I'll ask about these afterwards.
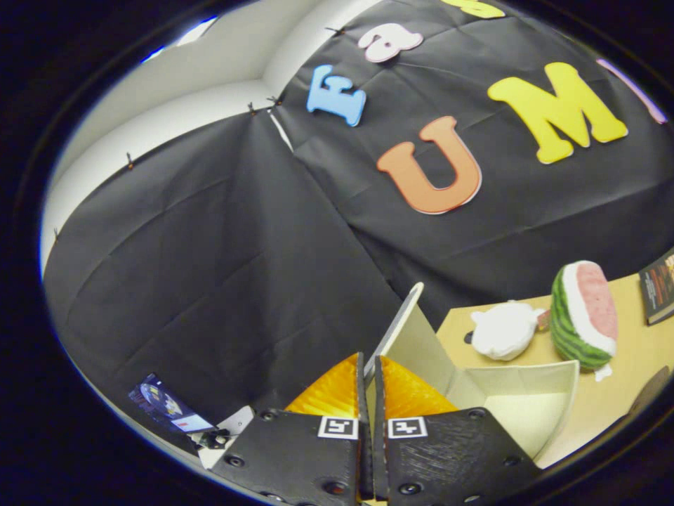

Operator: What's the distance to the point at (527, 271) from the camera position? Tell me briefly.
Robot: Looks like 52.7 cm.
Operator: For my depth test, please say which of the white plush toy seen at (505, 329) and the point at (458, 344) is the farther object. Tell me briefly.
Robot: Looks like the point at (458, 344).
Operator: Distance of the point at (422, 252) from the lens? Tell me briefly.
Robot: Looks like 78.8 cm.
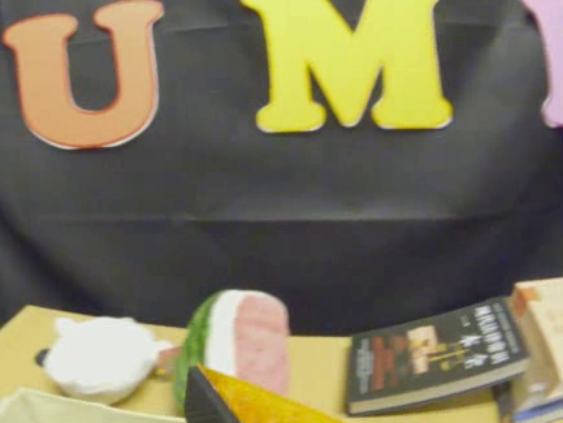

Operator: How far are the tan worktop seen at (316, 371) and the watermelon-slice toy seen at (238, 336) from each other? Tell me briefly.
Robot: 20.1 cm or so.
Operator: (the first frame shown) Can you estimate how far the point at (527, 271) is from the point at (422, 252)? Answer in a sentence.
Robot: That's roughly 39.4 cm.
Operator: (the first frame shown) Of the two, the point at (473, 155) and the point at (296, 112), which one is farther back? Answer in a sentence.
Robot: The point at (296, 112) is farther.
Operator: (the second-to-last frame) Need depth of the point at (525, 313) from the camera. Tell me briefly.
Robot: About 33.9 cm.
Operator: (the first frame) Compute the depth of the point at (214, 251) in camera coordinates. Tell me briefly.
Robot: Depth: 73.2 cm.
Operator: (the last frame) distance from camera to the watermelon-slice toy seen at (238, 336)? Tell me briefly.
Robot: Somewhere near 50.2 cm.
